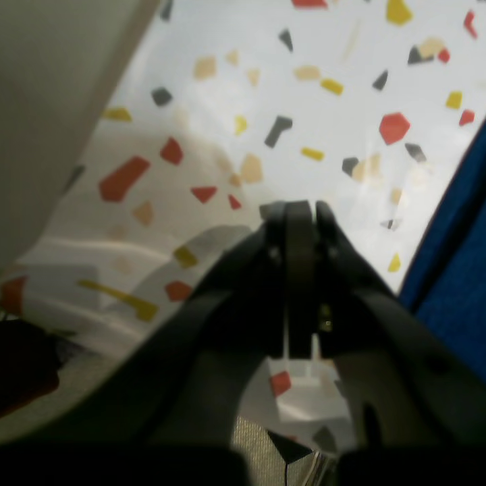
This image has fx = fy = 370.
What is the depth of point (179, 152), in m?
0.145
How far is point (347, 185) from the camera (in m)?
0.158
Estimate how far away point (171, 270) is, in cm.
14.5
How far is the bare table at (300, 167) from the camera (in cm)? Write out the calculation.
True size ≈ 13.6 cm
Opposite edges: (126, 70), (423, 235)
Apparent size = sqrt((423 - 126)^2 + (235 - 70)^2) = 340 px
Distance = focal length * true size / apparent size = 370 * 13.6 / 340 = 14.8 cm
